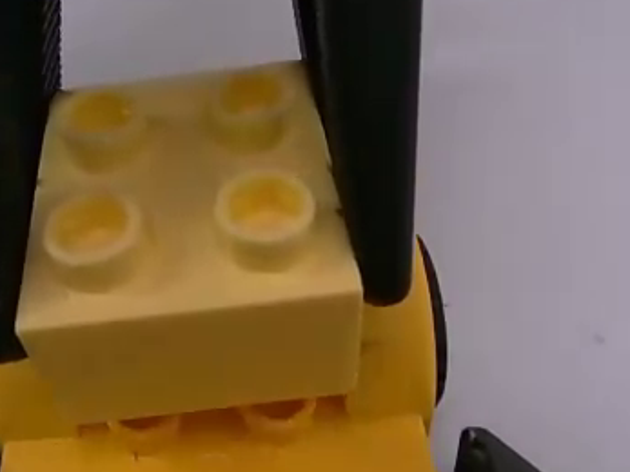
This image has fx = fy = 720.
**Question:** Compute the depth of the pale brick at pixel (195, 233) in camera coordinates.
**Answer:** ~2.9 in

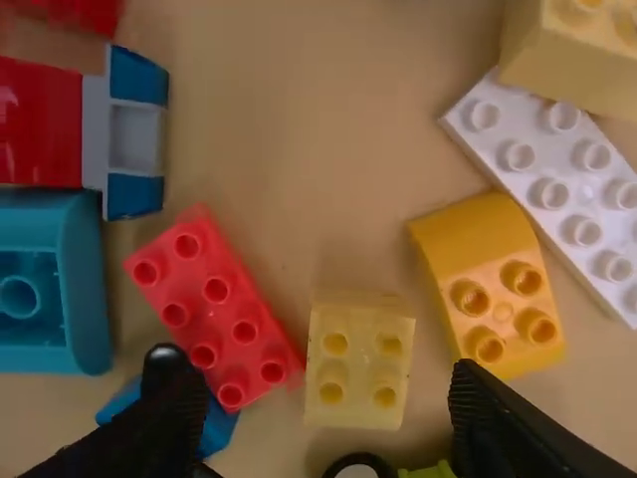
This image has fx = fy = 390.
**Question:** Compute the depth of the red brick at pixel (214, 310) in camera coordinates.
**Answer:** ~5.0 in

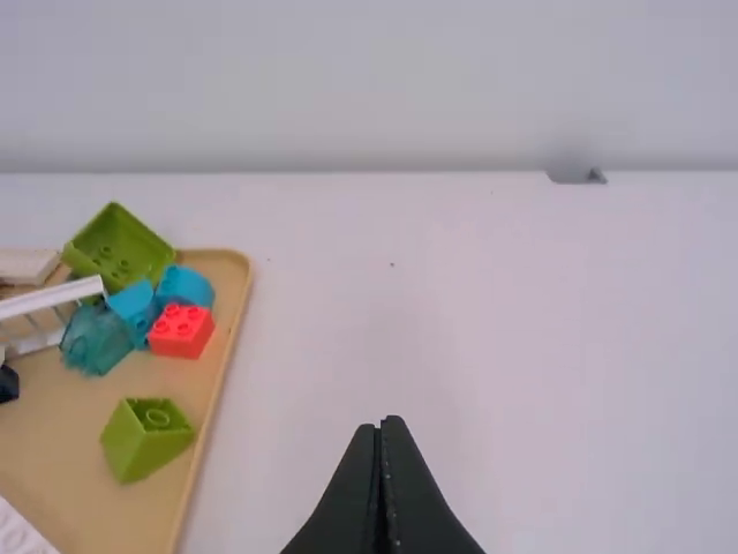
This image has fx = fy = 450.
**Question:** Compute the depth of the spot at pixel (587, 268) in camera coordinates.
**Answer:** ~15.5 in

